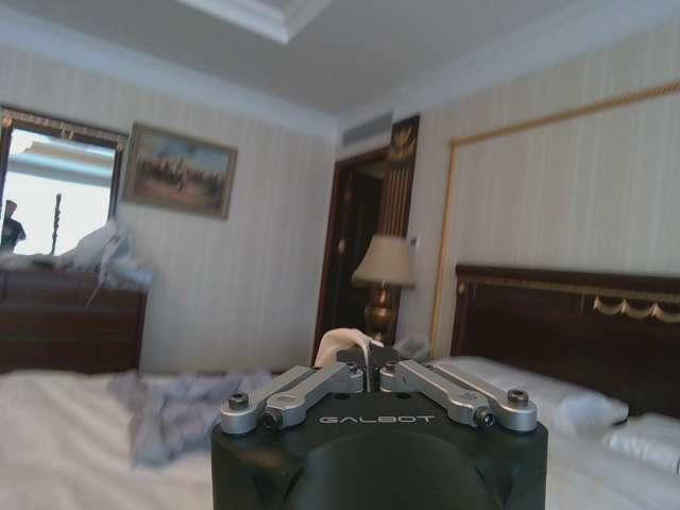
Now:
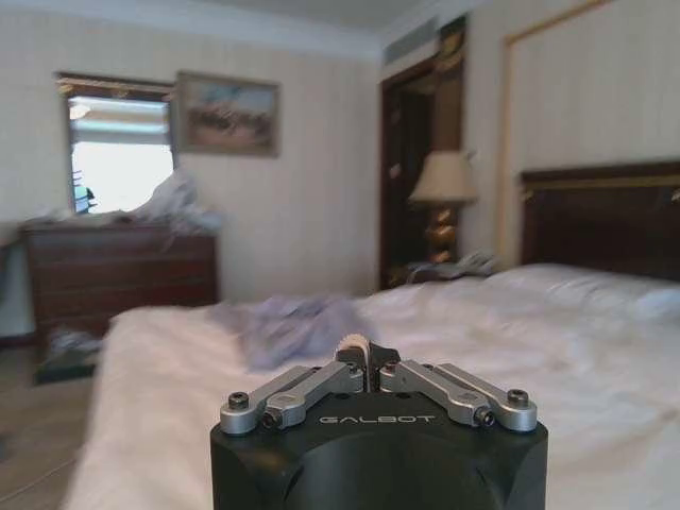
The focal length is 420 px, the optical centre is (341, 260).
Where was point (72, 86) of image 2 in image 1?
[13, 121]
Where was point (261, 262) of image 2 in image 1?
[192, 325]
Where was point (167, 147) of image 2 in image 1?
[108, 194]
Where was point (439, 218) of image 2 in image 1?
[379, 299]
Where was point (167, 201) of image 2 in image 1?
[96, 250]
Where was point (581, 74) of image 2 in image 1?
[514, 183]
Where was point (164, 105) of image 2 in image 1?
[113, 153]
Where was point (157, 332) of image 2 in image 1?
[40, 405]
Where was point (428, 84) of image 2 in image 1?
[379, 170]
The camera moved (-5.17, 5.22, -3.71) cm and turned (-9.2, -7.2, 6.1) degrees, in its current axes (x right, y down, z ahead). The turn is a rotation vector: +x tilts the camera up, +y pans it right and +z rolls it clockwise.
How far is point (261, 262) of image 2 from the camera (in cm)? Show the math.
Match in image 1: (192, 325)
Lens distortion: small
Corrected for the turn = (192, 325) rotated by (9.2, 7.2, -6.1) degrees = (255, 268)
Disparity in x = 255 − 261 = -6 px, too small to triangulate
Depth ≈ 360.6 cm
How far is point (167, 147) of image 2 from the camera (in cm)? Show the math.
Match in image 1: (108, 194)
Lens distortion: small
Corrected for the turn = (108, 194) rotated by (9.2, 7.2, -6.1) degrees = (158, 151)
Disparity in x = 158 − 167 = -9 px, too small to triangulate
Depth ≈ 314.8 cm
